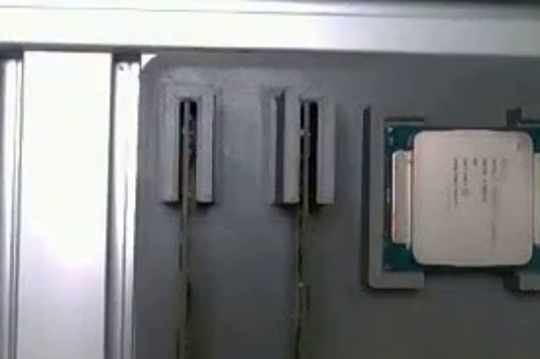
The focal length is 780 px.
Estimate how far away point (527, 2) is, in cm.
26.0
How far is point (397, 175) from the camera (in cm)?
23.6
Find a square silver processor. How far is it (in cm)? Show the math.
Position in the image: (470, 205)
Endpoints: (470, 130), (470, 265)
Size in the image = 265 - 130 = 135 px
Actual size ≈ 4.1 cm
Distance from the camera = focal length * actual size / size in the image = 780 * 4.1 / 135 = 23.7 cm
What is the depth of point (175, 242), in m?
0.25
